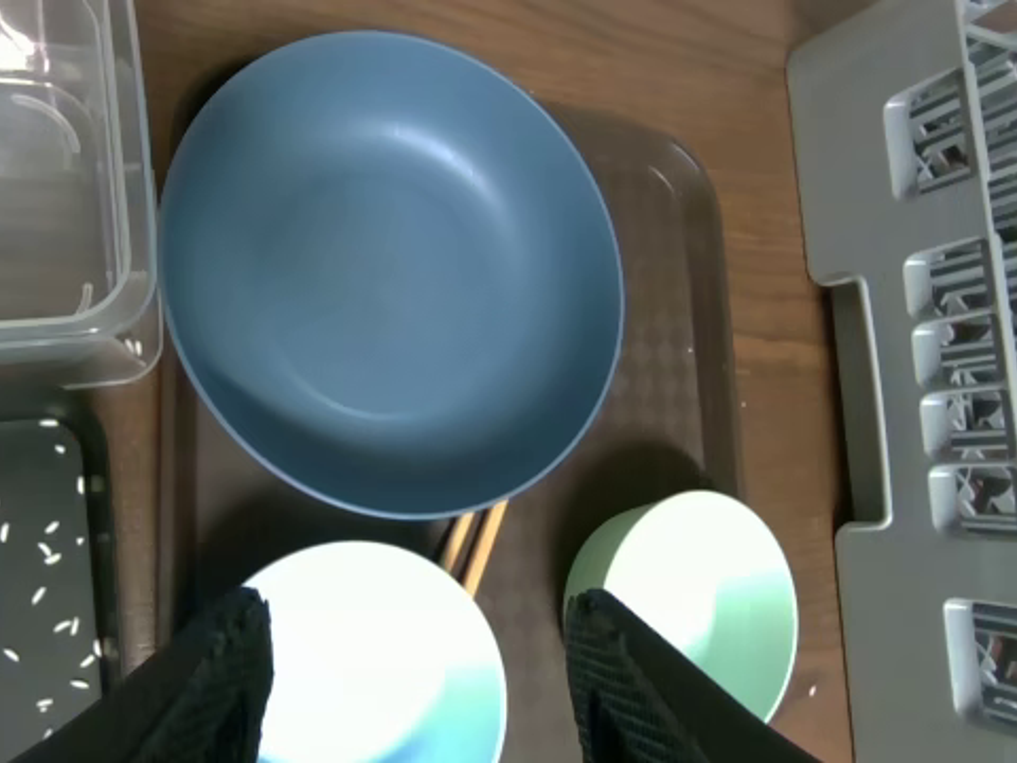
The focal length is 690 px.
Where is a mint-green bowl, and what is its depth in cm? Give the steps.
Location: (687, 560)
Endpoints: (605, 521), (795, 638)
Apparent size = √((795 − 605)² + (638 − 521)²) = 223 px
Real size ≈ 11.3 cm
Depth = focal length × real size / apparent size = 690 × 11.3 / 223 = 35.0 cm
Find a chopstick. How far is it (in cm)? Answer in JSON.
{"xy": [484, 541], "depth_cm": 32.4}
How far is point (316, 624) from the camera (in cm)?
29.2
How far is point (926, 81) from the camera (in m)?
0.386
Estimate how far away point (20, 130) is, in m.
0.277
